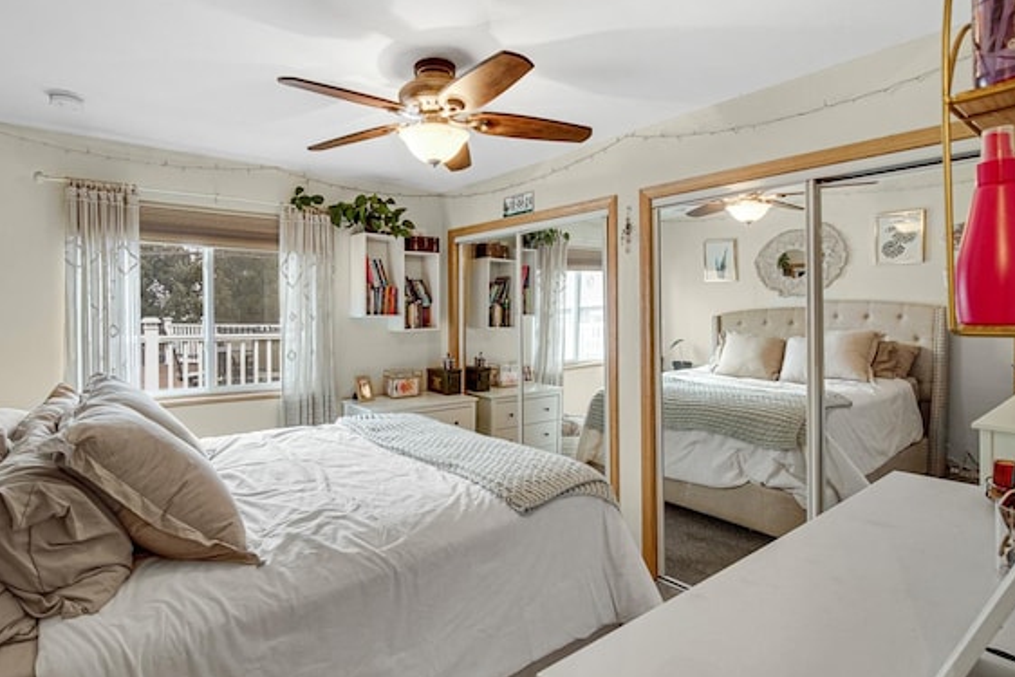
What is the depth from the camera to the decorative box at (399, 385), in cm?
427.3
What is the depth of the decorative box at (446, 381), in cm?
437.1
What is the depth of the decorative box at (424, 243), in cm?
435.2
